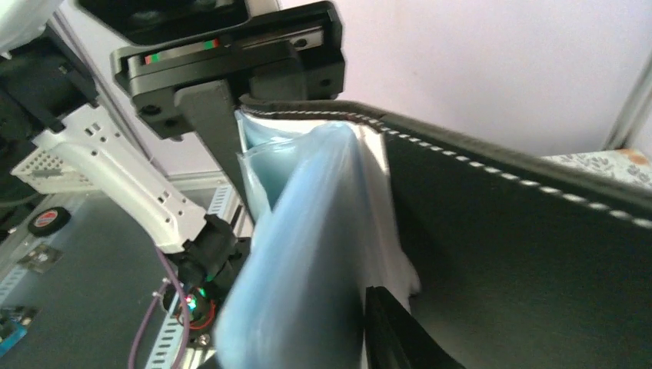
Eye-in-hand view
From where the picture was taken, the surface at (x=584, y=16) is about 53 centimeters away.
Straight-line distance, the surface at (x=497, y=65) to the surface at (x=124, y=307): 77 centimeters.
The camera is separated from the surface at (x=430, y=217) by 8 centimeters.
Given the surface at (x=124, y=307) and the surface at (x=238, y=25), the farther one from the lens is the surface at (x=124, y=307).
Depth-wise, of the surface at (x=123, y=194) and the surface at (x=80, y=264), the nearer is the surface at (x=123, y=194).
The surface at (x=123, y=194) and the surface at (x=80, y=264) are 38 centimeters apart.
